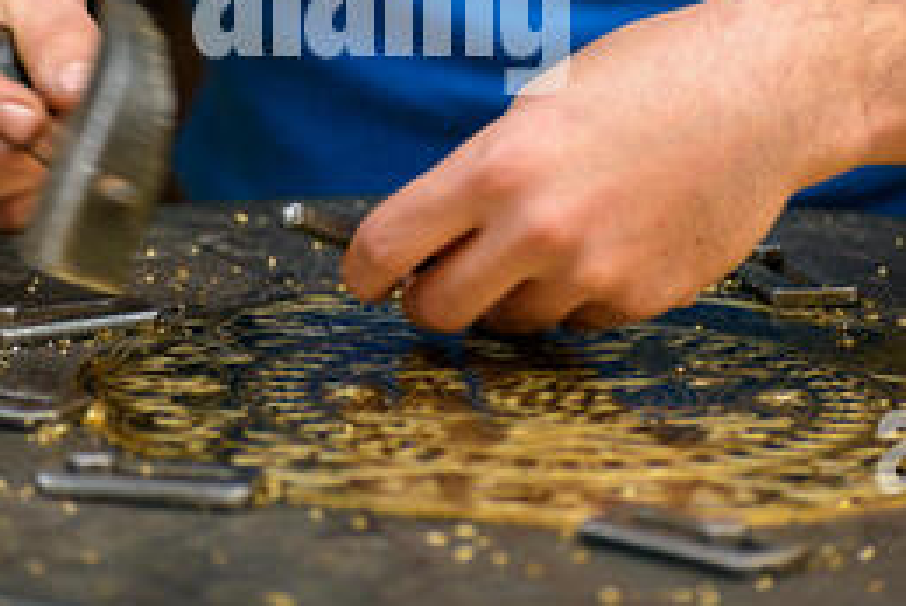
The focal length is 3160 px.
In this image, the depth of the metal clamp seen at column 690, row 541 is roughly 1.1 m.
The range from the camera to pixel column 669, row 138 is 1.3 m.
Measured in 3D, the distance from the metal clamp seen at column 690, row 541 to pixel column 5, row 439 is 0.3 m.
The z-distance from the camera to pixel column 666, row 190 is 1.3 m.
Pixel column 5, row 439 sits 1.2 m from the camera.
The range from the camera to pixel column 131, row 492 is 1.2 m.
